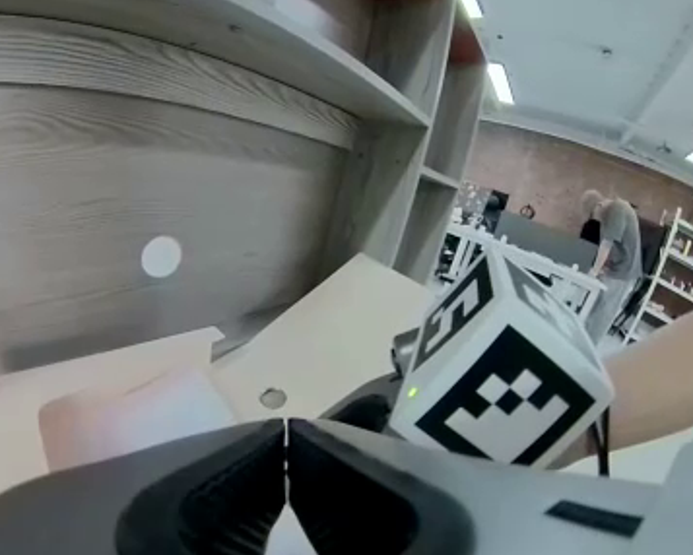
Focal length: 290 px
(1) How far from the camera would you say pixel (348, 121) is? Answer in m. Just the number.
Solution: 0.432
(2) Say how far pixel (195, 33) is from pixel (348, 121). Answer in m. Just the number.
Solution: 0.291
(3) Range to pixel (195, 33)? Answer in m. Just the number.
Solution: 0.172
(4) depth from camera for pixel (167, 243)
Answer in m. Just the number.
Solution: 0.287
